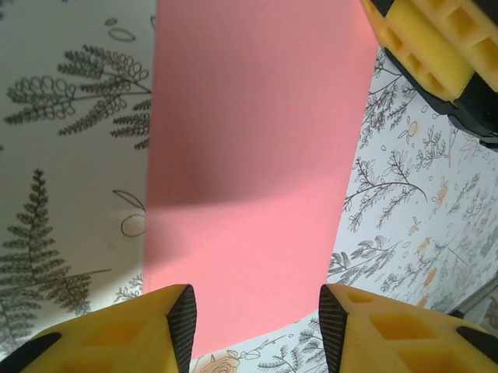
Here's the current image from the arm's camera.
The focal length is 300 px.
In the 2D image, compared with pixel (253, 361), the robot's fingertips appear higher.
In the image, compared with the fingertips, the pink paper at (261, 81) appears higher.
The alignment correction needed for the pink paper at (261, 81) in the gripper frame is 0.002 m to the right and 0.059 m up.
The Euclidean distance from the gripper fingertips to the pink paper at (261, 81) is 0.072 m.
